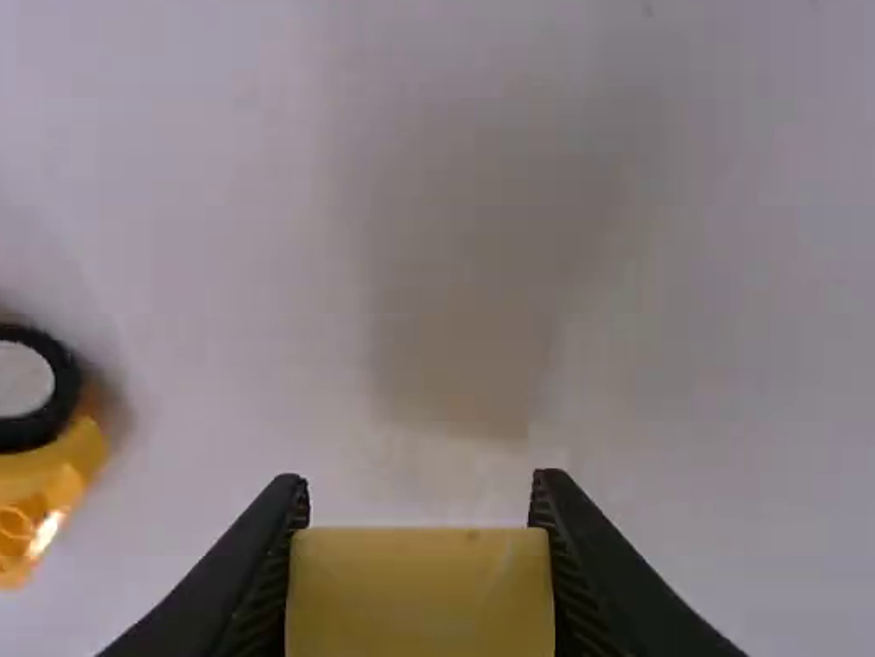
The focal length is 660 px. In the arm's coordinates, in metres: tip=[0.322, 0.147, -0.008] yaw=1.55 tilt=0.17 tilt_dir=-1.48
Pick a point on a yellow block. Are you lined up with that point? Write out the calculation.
Yellow block: at (421, 595)
Where the gripper would land: (427, 509)
Gap right in the picture ~ 0.003 m
Gap up in the picture ~ 0.006 m (measured parallel to the ground, though from here the point appears below the landing spot)
Picture right, in the arm's axes = (cos(yaw), sin(yaw)) = (cos(1.55), sin(1.55)) = (0.021, 1.000)
Picture up, in the arm's axes = (-sin(yaw), cos(yaw)) = (-1.000, 0.021)
Move = gap right * picture right + gap up * picture up = 0.003 * (0.021, 1.000) + 0.006 * (-1.000, 0.021) = (-0.006, 0.003) m
Target = tip + move = (0.322, 0.147) + (-0.006, 0.003) = (0.316, 0.150) m
Distance to move = sqrt((-0.006)**2 + 0.003**2) = 0.007 m
Lined up (within 0.02 m)? 0.007 < 0.02, so yes
